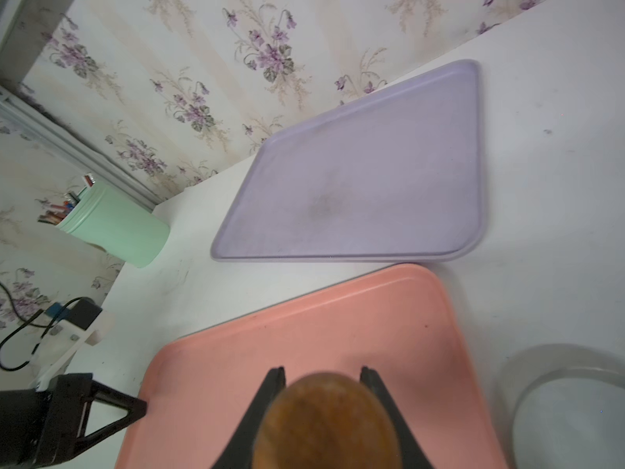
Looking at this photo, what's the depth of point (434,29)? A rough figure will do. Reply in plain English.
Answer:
39 centimeters from the camera.
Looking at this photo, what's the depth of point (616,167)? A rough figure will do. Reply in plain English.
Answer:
Around 19 centimeters.
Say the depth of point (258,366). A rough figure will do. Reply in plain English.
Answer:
I'd say 27 centimeters.
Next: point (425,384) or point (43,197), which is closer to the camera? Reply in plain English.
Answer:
Point (425,384) is nearer the lens.
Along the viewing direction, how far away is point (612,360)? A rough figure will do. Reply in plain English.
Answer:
Estimated at 14 centimeters.
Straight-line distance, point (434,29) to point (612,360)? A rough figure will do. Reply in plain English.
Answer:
43 centimeters or so.
